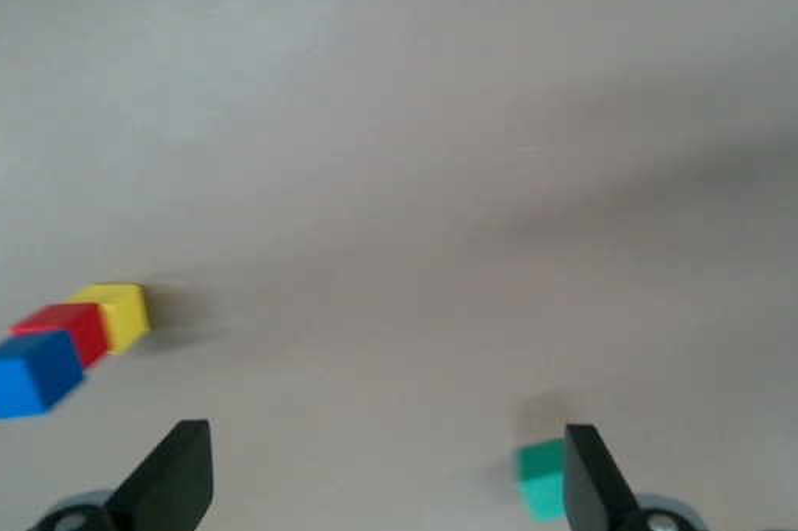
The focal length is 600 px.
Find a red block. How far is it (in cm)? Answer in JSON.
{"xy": [76, 319], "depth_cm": 48.7}
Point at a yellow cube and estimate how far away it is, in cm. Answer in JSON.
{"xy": [121, 303], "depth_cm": 54.1}
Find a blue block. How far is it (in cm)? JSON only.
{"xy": [28, 373], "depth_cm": 42.6}
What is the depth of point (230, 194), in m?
0.54
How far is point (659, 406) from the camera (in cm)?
57.1
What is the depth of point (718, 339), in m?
0.55
